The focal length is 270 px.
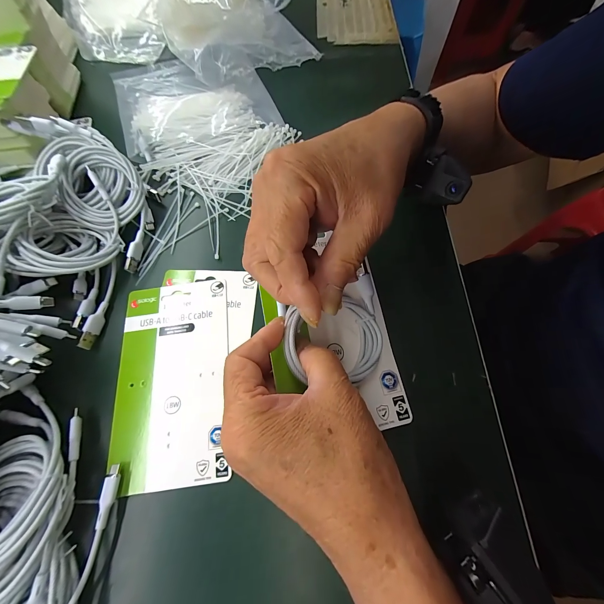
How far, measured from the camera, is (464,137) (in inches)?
11.51

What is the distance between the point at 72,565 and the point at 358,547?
0.210 metres

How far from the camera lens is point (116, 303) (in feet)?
0.919

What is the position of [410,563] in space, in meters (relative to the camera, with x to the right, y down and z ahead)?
(0.048, 0.115, 0.121)

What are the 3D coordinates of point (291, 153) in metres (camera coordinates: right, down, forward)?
(-0.005, -0.075, 0.140)

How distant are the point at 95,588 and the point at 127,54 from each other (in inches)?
26.65

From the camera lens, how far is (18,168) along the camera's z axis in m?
0.339

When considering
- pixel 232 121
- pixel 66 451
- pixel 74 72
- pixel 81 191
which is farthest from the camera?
pixel 74 72

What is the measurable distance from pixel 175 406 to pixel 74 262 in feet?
0.543

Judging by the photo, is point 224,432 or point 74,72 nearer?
point 224,432

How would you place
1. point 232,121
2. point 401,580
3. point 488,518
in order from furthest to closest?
1. point 232,121
2. point 488,518
3. point 401,580

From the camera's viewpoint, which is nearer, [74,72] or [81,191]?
[81,191]

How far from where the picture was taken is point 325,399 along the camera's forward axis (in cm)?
15.3

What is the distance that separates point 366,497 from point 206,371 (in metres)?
0.169

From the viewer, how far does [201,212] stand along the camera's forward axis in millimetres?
320

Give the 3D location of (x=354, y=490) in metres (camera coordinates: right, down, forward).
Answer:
(0.024, 0.087, 0.127)

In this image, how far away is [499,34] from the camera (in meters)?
1.367

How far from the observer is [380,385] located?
0.216m

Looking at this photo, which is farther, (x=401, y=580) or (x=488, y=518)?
(x=488, y=518)

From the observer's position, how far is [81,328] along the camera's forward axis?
255 mm

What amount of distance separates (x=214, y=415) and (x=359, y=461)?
0.468ft

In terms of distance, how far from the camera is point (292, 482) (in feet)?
0.430

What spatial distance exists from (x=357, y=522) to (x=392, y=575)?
0.024 meters
